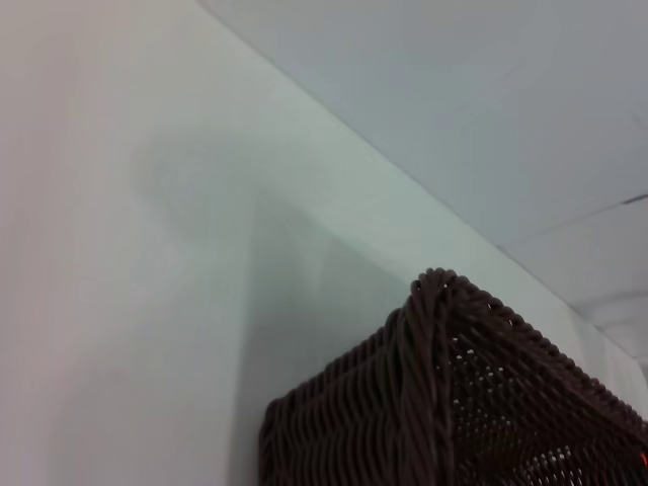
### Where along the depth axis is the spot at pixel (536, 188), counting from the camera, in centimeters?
The spot at pixel (536, 188) lies at roughly 53.2 centimeters from the camera.

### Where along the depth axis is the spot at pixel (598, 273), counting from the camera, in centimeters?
The spot at pixel (598, 273) lies at roughly 64.7 centimeters from the camera.

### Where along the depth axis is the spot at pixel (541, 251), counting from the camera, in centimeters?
The spot at pixel (541, 251) lies at roughly 61.9 centimeters from the camera.

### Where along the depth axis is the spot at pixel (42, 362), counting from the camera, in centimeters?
The spot at pixel (42, 362) lies at roughly 23.7 centimeters from the camera.

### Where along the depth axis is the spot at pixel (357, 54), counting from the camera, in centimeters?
The spot at pixel (357, 54) lies at roughly 41.9 centimeters from the camera.

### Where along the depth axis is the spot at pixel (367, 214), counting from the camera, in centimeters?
The spot at pixel (367, 214) lies at roughly 45.0 centimeters from the camera.

